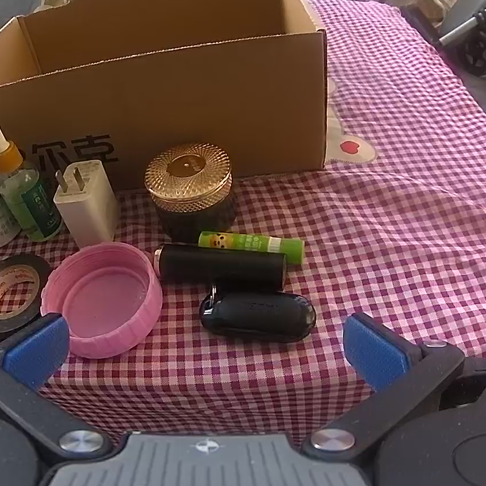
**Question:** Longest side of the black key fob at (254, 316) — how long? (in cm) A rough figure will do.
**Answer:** about 6 cm

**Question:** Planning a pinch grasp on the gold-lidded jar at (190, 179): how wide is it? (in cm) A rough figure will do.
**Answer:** about 5 cm

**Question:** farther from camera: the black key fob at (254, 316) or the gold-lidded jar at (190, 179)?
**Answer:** the gold-lidded jar

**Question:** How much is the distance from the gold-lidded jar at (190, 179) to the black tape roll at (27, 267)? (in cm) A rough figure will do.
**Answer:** about 13 cm

